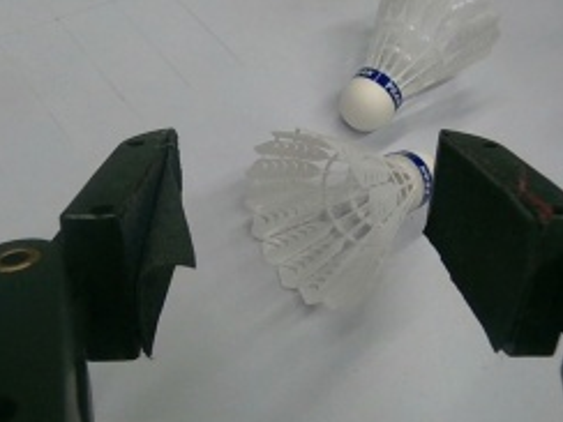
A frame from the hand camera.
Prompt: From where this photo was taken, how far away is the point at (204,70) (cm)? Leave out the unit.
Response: 24.2

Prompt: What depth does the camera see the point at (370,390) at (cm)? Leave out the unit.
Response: 17.7

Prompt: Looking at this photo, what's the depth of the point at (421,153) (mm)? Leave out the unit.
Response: 239

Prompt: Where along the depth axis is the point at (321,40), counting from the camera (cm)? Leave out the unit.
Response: 26.8

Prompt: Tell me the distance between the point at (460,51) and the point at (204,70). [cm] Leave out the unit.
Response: 12.1

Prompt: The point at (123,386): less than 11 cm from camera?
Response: no

